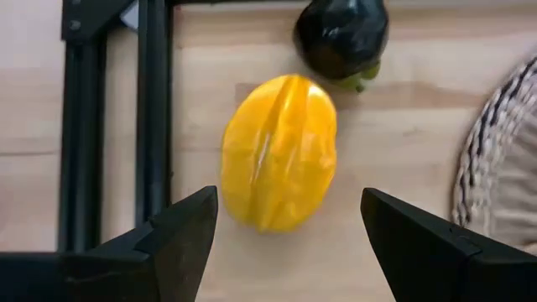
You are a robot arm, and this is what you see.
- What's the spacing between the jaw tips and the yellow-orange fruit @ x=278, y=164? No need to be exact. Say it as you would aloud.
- Two inches
